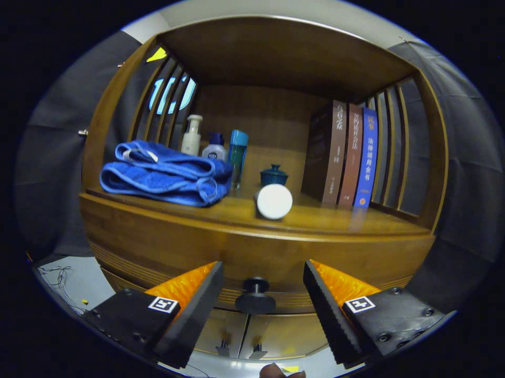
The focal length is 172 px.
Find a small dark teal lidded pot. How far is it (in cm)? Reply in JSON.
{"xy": [273, 175], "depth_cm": 38.2}
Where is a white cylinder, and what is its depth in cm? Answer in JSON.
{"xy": [274, 201], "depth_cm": 17.6}
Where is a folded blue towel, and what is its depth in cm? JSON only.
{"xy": [163, 173], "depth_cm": 17.9}
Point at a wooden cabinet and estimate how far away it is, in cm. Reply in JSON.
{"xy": [261, 247], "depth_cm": 14.0}
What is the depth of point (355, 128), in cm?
32.1
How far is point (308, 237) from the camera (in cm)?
14.5
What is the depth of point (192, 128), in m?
0.345
